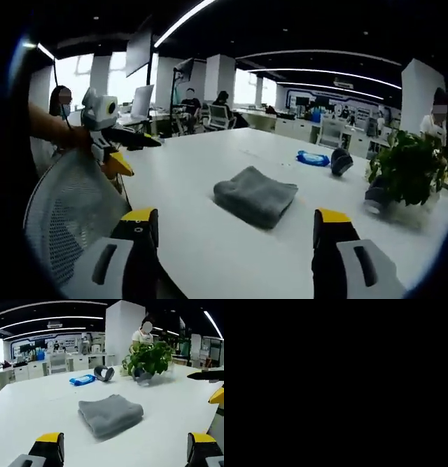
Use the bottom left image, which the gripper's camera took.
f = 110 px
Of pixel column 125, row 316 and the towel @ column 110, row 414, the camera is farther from pixel column 125, row 316.
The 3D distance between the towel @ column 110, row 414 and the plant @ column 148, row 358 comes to 530mm.
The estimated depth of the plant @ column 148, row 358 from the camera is 727mm.
